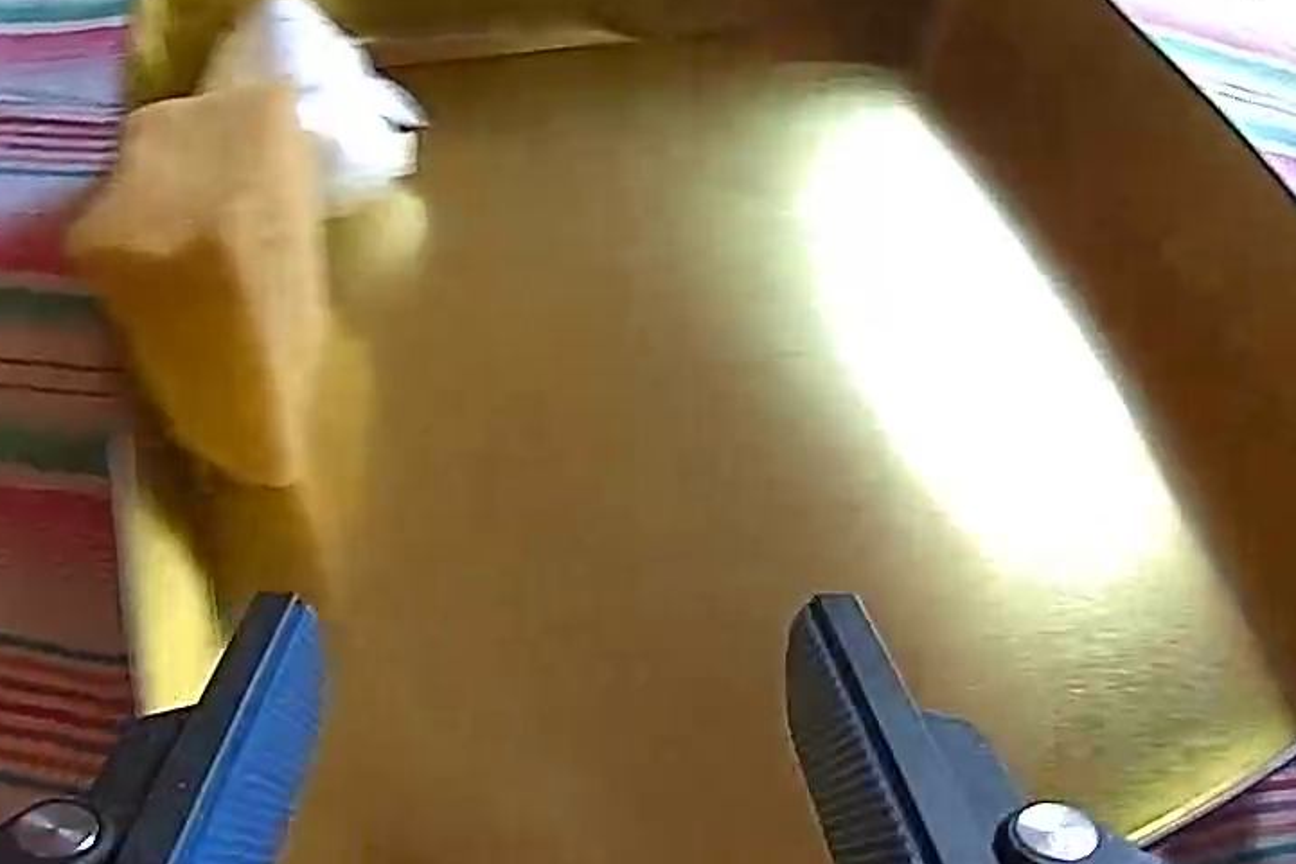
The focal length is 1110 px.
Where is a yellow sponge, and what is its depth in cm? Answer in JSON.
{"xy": [202, 246], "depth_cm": 18.8}
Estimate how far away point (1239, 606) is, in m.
0.22
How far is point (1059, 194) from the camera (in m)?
0.31
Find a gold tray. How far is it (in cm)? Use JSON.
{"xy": [811, 246], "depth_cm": 28.8}
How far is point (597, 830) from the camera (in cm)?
19.1
